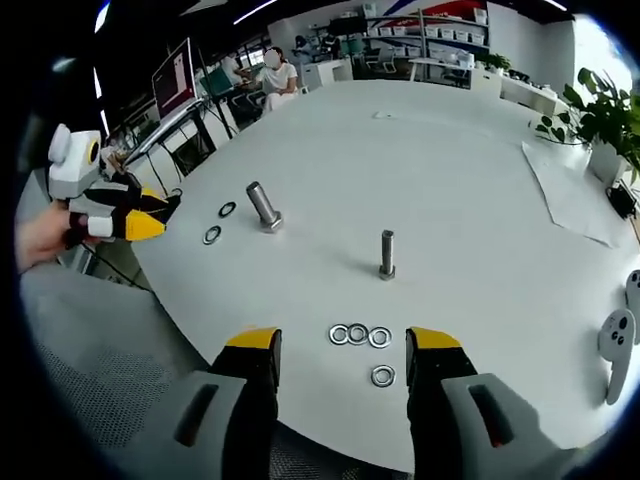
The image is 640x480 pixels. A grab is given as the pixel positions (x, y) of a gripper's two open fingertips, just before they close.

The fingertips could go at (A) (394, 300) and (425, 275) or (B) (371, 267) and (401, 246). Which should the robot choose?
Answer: B

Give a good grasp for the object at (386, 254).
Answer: [[368, 257], [405, 256]]

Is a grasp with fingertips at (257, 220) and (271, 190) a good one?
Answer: Yes

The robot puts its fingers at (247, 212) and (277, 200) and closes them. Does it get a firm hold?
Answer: Yes

